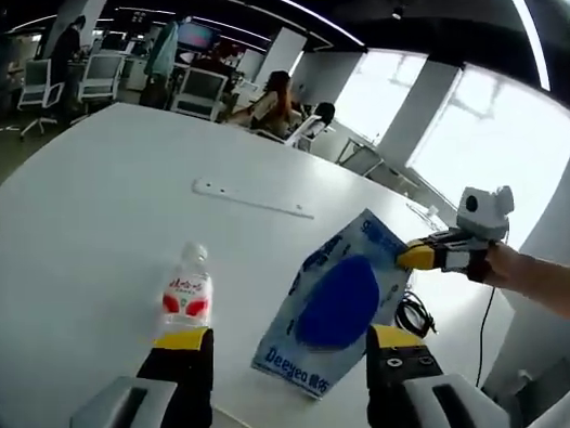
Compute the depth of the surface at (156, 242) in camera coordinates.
293 millimetres.
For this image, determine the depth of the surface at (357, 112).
3712 millimetres.
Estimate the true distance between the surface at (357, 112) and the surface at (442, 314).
3986 millimetres.
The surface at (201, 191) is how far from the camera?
448 millimetres.
